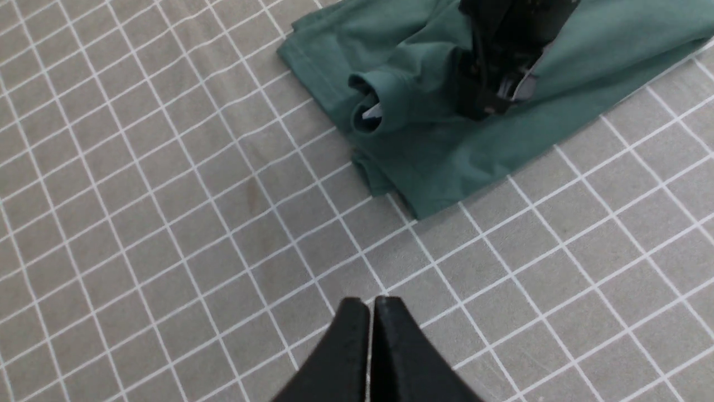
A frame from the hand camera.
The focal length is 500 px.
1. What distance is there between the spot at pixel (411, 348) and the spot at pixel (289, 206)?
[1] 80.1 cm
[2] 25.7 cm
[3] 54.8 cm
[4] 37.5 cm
[4] 37.5 cm
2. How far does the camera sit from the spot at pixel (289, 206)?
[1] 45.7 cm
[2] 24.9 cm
[1] 45.7 cm
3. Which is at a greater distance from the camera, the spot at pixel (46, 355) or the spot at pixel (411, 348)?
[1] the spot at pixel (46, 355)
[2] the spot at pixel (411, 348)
[1] the spot at pixel (46, 355)
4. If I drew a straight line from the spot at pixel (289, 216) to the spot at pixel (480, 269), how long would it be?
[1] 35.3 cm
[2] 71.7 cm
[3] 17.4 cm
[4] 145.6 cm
[3] 17.4 cm
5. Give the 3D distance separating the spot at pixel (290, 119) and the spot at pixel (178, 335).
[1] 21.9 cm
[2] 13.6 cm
[1] 21.9 cm
